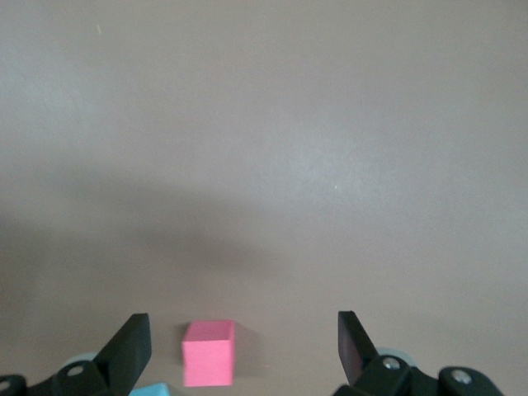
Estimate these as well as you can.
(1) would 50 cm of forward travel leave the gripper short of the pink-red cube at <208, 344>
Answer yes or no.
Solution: no
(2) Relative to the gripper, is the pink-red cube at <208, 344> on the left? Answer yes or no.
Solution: yes
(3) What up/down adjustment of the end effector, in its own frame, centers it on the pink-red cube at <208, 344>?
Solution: down: 14.8 cm
